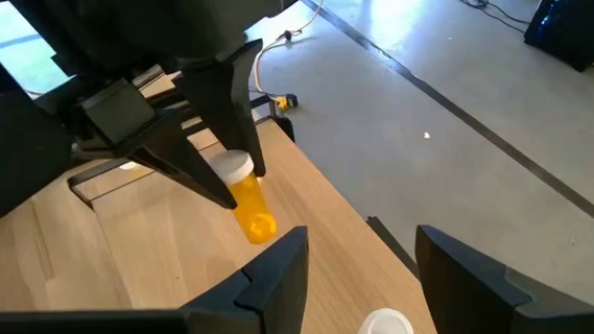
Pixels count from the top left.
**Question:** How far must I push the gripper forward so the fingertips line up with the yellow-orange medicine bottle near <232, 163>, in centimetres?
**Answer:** roughly 9.9 centimetres

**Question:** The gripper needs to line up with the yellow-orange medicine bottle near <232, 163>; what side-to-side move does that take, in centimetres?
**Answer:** 7.3 centimetres to the left

